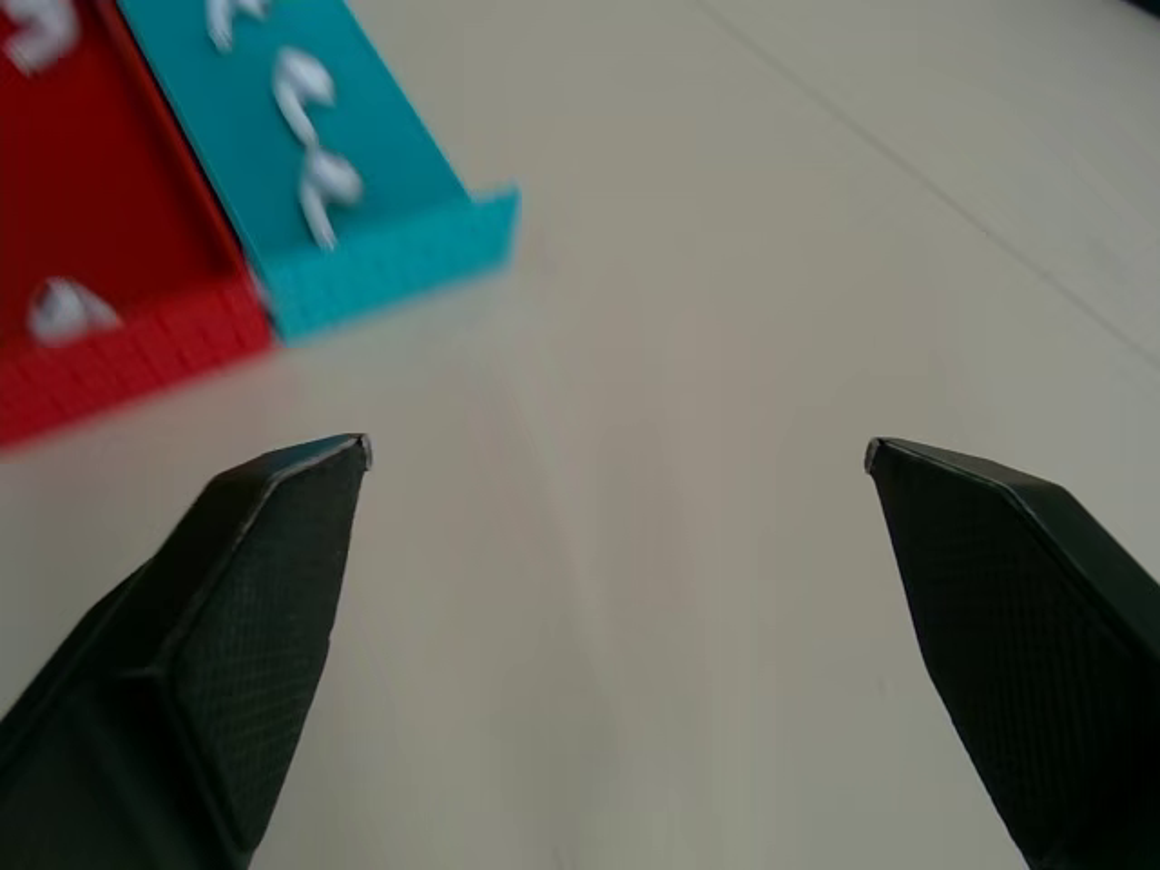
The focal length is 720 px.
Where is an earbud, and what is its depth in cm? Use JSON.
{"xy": [303, 82], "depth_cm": 27.1}
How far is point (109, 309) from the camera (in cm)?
22.0
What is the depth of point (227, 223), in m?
0.227
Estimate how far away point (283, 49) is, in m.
0.285
